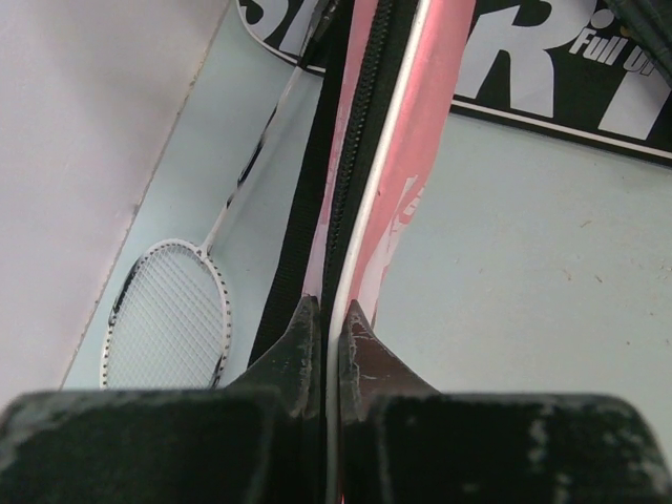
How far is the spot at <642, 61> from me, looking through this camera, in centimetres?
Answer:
28.1cm
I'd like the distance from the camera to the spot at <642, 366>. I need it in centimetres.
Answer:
26.7cm
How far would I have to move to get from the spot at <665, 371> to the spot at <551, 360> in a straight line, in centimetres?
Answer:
6.2cm
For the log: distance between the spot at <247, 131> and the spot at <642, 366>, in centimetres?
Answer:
40.4cm
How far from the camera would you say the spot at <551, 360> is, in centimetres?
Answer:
29.4cm
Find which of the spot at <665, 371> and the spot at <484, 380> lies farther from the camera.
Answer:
The spot at <484, 380>
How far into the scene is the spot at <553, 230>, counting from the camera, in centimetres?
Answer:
30.5cm
